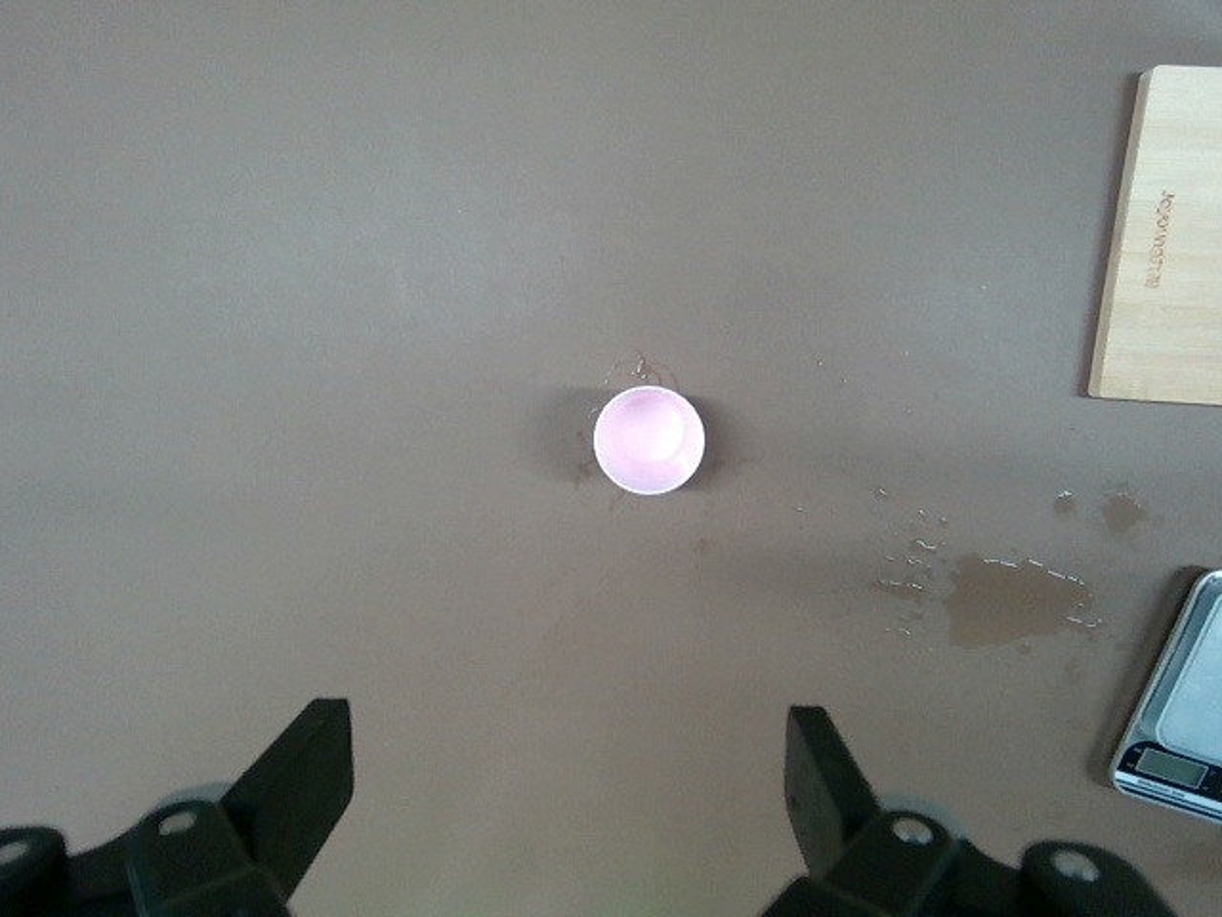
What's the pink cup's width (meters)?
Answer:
0.084 metres
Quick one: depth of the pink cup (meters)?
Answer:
0.594 metres
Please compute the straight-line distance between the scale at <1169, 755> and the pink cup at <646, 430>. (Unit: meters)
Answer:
0.504 metres
